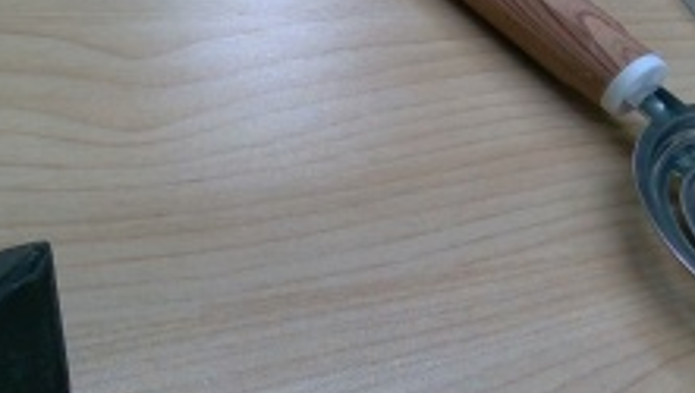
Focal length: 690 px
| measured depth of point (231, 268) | 133 millimetres |
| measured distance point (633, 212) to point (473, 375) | 66 millimetres |
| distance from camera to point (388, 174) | 158 millimetres |
